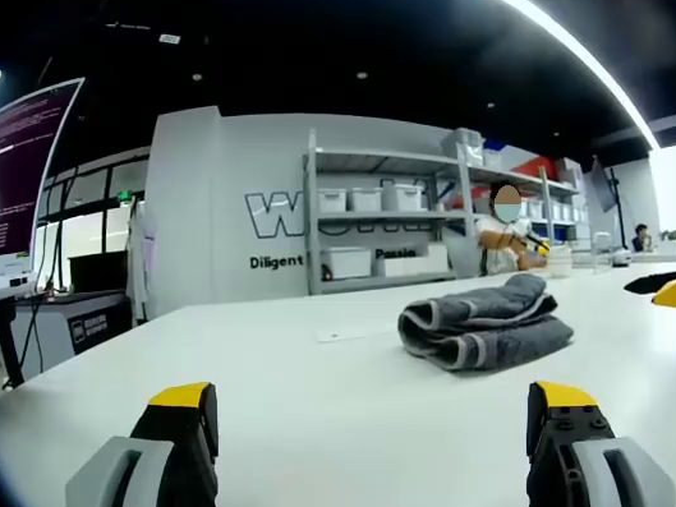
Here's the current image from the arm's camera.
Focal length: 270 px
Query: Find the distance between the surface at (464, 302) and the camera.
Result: ~0.257 metres
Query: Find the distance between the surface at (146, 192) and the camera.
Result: ~2.171 metres
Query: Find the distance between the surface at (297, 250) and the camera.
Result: ~2.706 metres
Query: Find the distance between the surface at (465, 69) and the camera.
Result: ~2.056 metres
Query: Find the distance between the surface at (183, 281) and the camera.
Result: ~2.303 metres
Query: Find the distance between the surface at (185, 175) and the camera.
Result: ~2.362 metres
